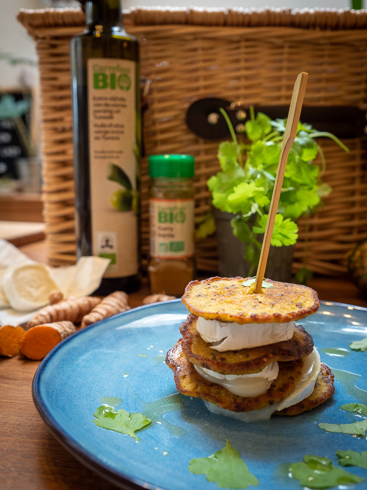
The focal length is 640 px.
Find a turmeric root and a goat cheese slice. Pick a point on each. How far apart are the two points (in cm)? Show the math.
Turmeric root: at (65, 310), depth ≈ 43.6 cm
Goat cheese slice: at (242, 334), depth ≈ 30.5 cm
Offset across the image ≈ 10.9 cm
Depth offset = 43.6 - 30.5 = 13.1 cm
Straight-line distance = sqrt(offset across the image^2 + depth offset^2) = sqrt(10.9^2 + 13.1^2) = 17.0 cm
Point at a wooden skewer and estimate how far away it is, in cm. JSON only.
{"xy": [281, 169], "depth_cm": 32.0}
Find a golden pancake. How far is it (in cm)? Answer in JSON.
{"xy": [221, 393], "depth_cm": 30.6}
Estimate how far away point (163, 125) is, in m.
0.542
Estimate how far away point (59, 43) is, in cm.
53.5
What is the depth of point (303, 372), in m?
0.319
